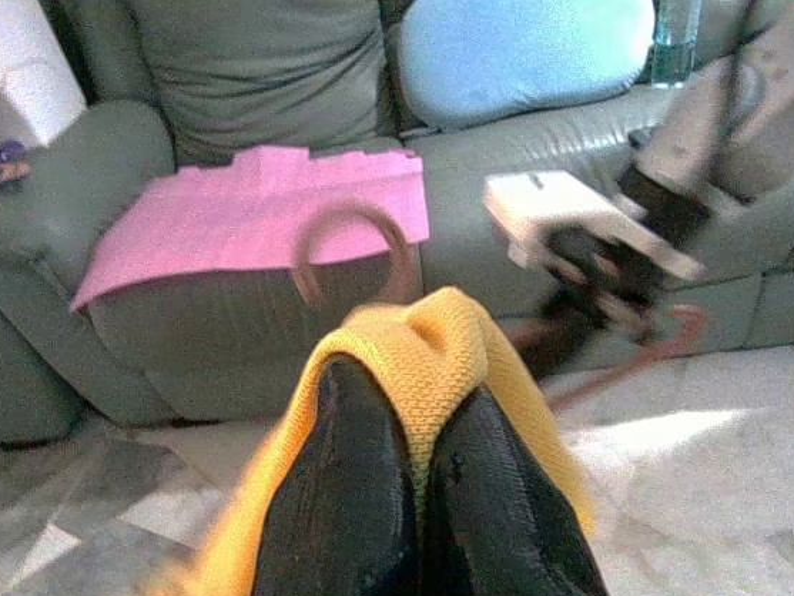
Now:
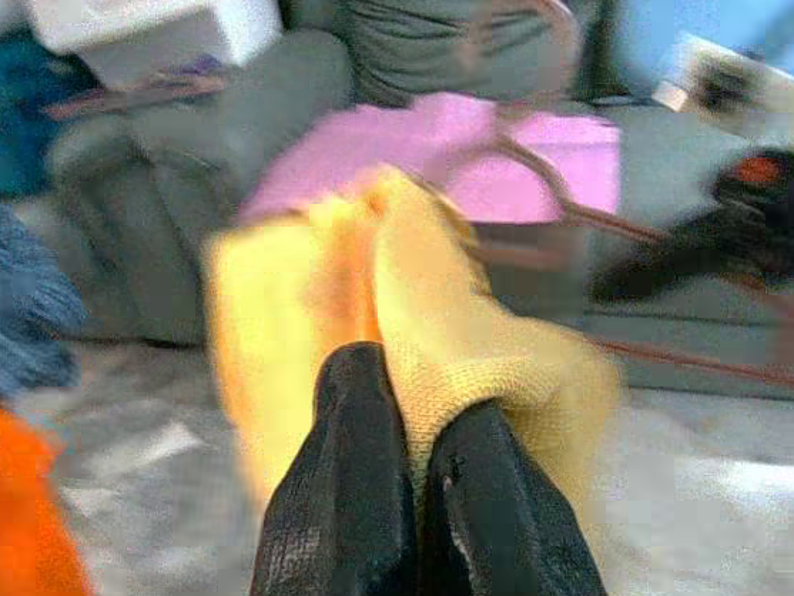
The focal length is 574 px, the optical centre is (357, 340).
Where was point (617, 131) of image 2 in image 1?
[421, 161]
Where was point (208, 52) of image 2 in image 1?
[10, 136]
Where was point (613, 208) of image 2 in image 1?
[429, 231]
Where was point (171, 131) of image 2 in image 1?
out of view
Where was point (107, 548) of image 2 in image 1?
out of view
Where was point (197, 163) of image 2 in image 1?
[17, 253]
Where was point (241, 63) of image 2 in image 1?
[47, 143]
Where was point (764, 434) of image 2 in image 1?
[601, 400]
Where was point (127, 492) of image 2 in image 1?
out of view
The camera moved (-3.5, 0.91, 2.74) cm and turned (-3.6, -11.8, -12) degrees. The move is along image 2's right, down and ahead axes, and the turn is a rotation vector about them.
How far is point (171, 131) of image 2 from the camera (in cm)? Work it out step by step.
Same point in image 1: out of view, so can't triangulate
Estimated depth ≈ 96.5 cm
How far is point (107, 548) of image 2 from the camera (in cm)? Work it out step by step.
Same point in image 1: out of view, so can't triangulate
Estimated depth ≈ 100.1 cm
